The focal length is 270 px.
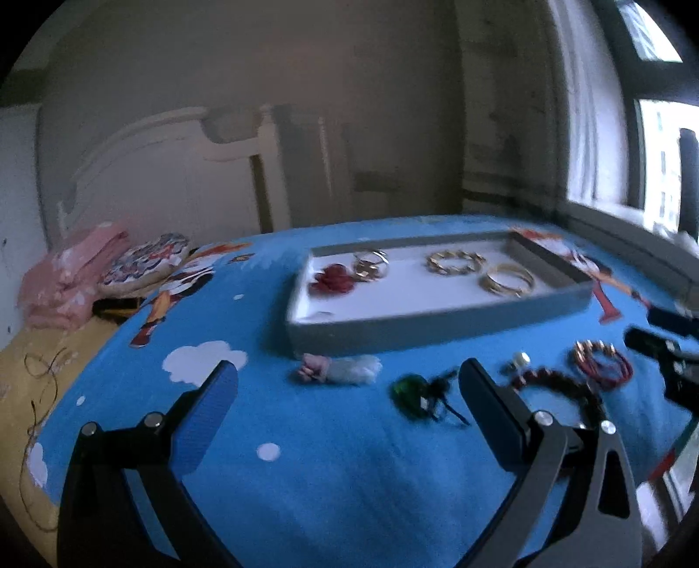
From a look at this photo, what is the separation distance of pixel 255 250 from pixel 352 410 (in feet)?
1.207

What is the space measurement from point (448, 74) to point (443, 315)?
109.7 cm

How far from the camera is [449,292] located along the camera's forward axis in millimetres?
263

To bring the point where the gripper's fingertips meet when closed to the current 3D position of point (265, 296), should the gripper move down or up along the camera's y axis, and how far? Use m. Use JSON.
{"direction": "up", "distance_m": 0.025}

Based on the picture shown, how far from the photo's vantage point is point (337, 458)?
0.123 m

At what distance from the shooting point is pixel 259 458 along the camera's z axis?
123mm

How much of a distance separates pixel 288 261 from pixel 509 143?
71.8cm

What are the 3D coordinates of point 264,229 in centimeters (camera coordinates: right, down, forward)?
(-33.1, -23.1, 101.3)

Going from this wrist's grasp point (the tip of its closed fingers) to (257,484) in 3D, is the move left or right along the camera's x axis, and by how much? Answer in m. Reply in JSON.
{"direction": "left", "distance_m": 0.048}

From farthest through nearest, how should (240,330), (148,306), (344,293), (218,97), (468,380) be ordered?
(218,97)
(148,306)
(344,293)
(240,330)
(468,380)

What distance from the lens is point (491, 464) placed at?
103 mm

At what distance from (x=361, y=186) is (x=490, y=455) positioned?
3.253ft

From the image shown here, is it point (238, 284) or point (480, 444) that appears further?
point (238, 284)

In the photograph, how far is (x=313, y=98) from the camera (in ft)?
2.714

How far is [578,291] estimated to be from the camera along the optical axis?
184 mm

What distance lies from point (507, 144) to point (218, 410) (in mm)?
875

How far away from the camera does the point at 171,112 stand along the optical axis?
74.3 cm

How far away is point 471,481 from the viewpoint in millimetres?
98

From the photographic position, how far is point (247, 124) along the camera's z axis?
0.852 meters

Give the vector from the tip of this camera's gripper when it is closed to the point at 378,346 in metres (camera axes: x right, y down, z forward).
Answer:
(0.022, 0.008, 0.063)

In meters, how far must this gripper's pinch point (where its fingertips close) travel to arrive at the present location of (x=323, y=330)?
0.057

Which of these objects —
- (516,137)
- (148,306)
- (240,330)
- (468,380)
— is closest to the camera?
(468,380)

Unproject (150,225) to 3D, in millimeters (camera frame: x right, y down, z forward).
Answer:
(-902, -282, 961)

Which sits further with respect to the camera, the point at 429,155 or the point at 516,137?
the point at 429,155

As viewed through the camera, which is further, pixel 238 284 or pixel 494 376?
pixel 238 284

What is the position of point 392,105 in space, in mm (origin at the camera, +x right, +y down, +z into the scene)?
(164, -688, 843)

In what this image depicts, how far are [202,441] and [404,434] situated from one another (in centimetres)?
10.6
